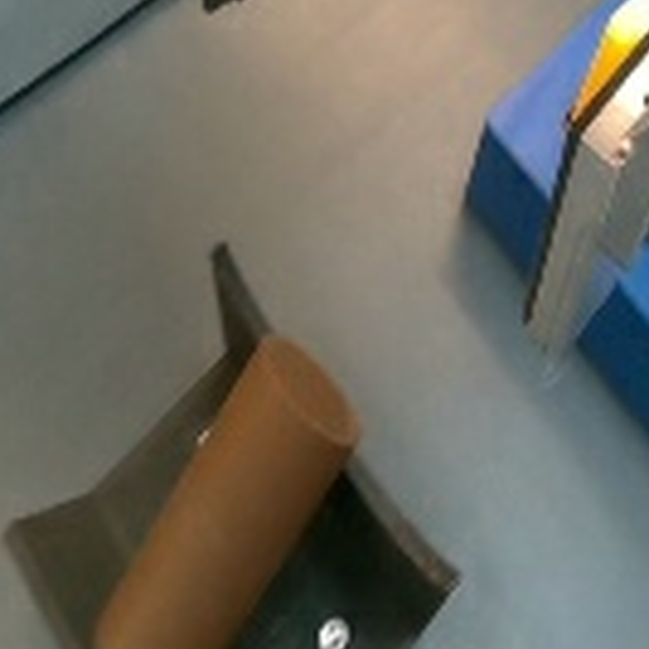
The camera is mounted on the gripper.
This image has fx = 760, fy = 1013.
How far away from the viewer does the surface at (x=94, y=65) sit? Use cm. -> 38.7
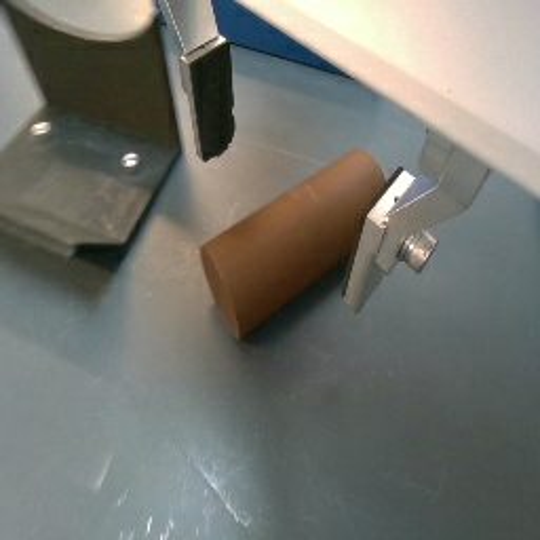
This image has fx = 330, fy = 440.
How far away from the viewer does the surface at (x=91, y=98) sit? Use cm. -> 23.5
